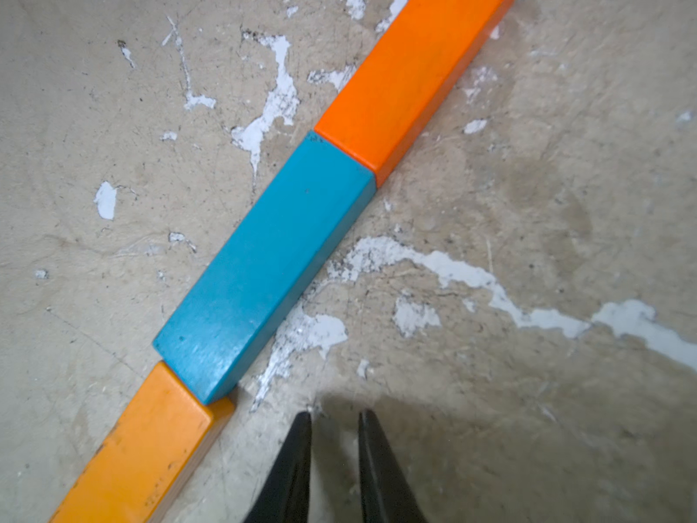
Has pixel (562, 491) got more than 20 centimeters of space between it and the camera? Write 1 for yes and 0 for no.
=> 0
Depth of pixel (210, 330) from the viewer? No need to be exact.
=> The depth is 10 centimeters.
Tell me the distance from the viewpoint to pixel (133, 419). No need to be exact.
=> Around 9 centimeters.
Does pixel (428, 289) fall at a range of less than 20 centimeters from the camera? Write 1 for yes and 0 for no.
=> 1
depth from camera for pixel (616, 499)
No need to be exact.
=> Around 9 centimeters.
